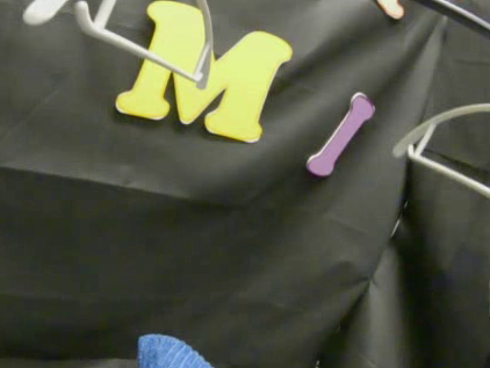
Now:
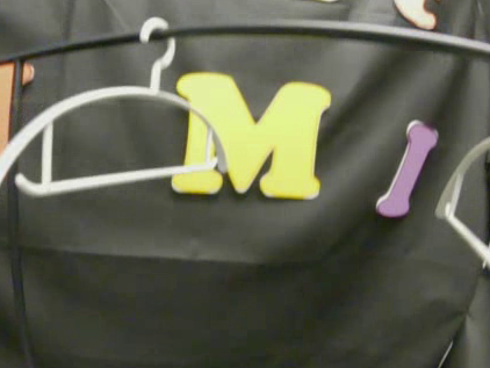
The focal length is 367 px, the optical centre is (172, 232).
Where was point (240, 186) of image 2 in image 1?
[186, 117]
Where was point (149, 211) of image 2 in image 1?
[84, 130]
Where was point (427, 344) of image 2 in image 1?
[330, 306]
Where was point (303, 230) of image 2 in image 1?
[236, 172]
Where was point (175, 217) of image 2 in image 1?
[111, 140]
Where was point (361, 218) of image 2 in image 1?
[291, 171]
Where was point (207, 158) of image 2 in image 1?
[159, 83]
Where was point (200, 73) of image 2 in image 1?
[173, 3]
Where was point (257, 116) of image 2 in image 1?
[218, 54]
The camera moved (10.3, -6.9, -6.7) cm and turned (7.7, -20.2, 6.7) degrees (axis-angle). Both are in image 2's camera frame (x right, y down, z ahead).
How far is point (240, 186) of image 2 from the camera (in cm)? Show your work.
In image 1: (186, 117)
Lens distortion: too large to triangulate
Estimated depth ≈ 75.4 cm
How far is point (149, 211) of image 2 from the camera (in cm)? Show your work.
In image 1: (84, 130)
Lens distortion: too large to triangulate
Estimated depth ≈ 76.7 cm
